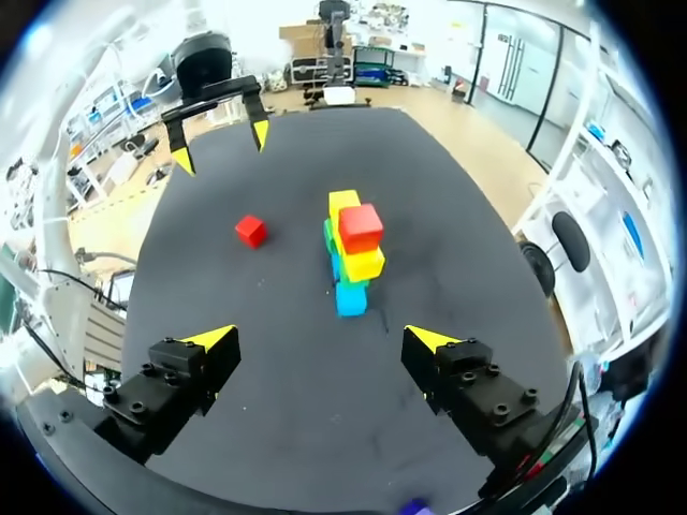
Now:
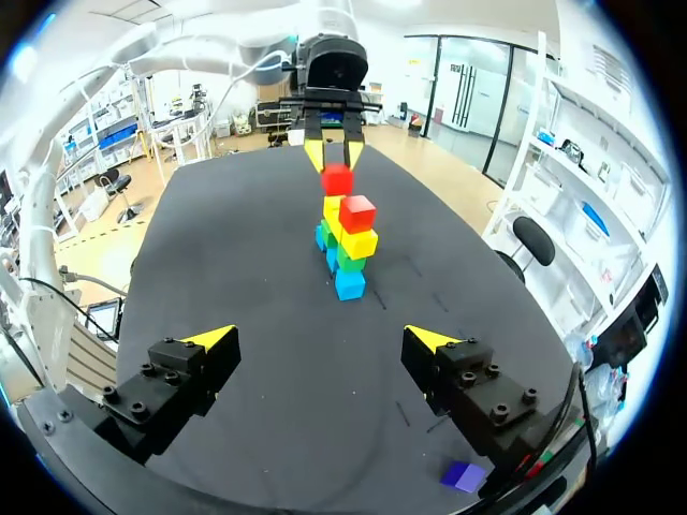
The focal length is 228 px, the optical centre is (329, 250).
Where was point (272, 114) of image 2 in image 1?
[308, 70]
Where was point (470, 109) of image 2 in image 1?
[517, 83]
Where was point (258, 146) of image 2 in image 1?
[293, 103]
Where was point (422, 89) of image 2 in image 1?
[467, 54]
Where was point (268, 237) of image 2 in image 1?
[274, 227]
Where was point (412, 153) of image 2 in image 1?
[454, 121]
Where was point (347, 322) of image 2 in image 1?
[342, 340]
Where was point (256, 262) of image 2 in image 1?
[257, 258]
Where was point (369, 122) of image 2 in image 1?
[412, 83]
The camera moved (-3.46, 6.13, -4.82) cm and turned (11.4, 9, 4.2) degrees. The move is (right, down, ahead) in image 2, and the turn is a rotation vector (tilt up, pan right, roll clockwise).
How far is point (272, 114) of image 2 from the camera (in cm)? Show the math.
In image 1: (308, 70)
Lens distortion: too large to triangulate
Depth by eye: about 287.8 cm
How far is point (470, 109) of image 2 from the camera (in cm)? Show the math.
In image 1: (517, 83)
Lens distortion: too large to triangulate
Depth by eye: about 297.3 cm
